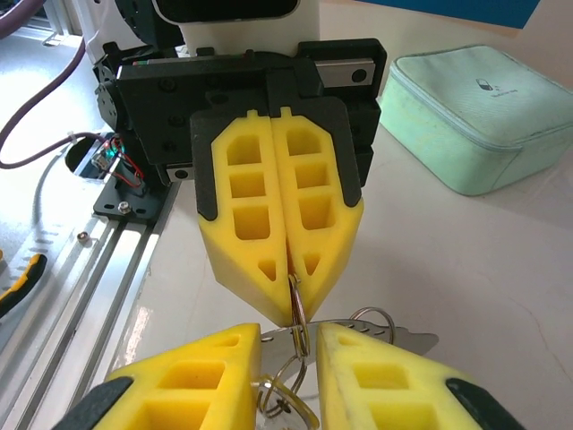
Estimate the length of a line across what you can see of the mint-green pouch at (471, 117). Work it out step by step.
Actual size ≈ 28.4 cm
Endpoints: (390, 71), (553, 164)
Size in pixels = √((553 − 390)² + (164 − 71)²) = 188 px
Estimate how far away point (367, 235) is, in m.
0.415
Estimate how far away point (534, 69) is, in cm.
56.9
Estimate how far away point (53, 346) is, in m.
0.293
